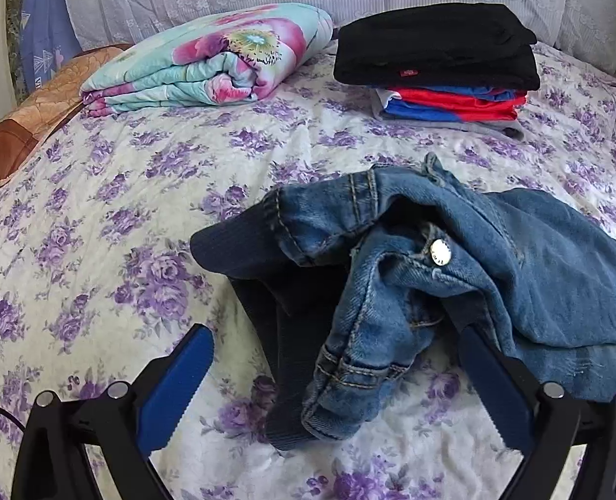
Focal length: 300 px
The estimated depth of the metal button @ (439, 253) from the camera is 9.5cm.
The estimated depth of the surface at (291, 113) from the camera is 37.3cm.
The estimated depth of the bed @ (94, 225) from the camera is 23.2cm.
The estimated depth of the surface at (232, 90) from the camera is 37.4cm.
